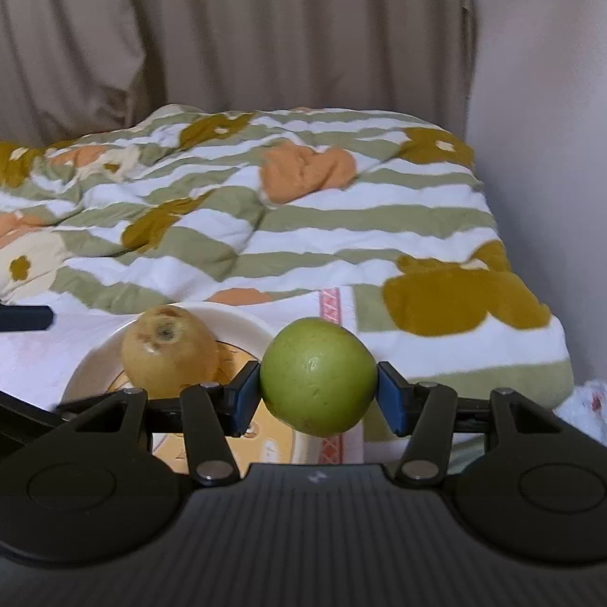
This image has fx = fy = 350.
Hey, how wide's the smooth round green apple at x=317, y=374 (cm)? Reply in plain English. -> The span of the smooth round green apple at x=317, y=374 from edge to edge is 4.4 cm.
